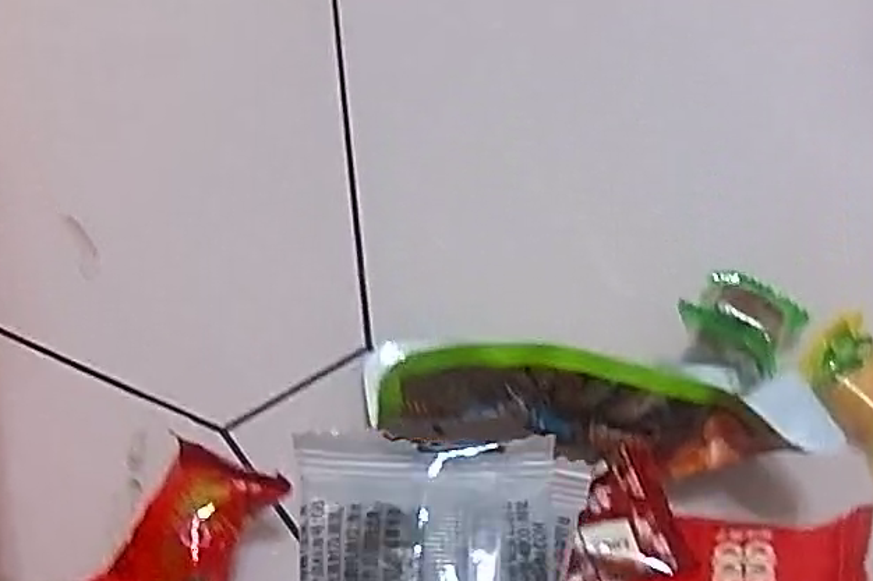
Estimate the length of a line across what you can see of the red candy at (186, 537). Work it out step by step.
True size ≈ 2.4 cm
Edges: (139, 512), (235, 563)
Size in the image = √((235 - 139)² + (563 - 512)²) = 109 px
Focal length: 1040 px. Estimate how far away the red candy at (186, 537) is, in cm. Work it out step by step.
Distance from the camera = focal length × true size / size in the image = 1040 × 2.4 / 109 = 22.9 cm
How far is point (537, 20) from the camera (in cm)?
35.5
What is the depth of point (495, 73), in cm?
33.7
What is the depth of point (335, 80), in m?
0.33
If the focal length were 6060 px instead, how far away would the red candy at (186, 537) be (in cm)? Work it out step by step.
Distance from the camera = focal length × true size / size in the image = 6060 × 2.4 / 109 = 133.4 cm
